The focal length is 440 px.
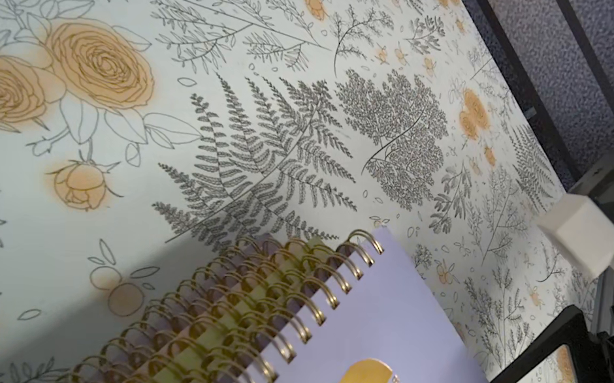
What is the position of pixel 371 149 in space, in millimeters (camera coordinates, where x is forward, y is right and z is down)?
(322, 49, -27)

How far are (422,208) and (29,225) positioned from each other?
23.9 cm

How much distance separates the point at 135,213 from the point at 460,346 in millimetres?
150

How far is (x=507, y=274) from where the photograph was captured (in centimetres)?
37.1

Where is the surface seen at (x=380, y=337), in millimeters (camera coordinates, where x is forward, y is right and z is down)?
(162, 29, 53)

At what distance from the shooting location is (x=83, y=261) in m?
0.181

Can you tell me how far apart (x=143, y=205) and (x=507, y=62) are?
0.573 meters

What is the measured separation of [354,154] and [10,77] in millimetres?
176

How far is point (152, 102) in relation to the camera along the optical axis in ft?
0.761

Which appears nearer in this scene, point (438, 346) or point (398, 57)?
point (438, 346)

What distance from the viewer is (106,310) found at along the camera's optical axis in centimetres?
17.7

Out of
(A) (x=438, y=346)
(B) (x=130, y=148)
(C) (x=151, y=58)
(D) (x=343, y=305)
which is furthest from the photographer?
(C) (x=151, y=58)

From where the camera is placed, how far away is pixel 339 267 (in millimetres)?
168

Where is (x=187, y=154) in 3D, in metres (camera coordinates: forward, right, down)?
(0.230, -0.052, -0.014)

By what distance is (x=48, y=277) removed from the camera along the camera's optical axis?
17.3 cm

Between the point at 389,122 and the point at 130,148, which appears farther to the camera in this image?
the point at 389,122

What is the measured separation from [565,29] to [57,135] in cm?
59.7

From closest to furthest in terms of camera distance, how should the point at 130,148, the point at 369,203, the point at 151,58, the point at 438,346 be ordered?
the point at 438,346, the point at 130,148, the point at 151,58, the point at 369,203

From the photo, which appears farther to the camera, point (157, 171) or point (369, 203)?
point (369, 203)

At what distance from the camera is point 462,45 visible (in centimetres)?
52.5

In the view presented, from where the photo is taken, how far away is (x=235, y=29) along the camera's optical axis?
289 millimetres

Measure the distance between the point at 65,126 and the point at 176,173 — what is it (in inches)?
1.64

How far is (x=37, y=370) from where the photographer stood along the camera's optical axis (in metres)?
0.157
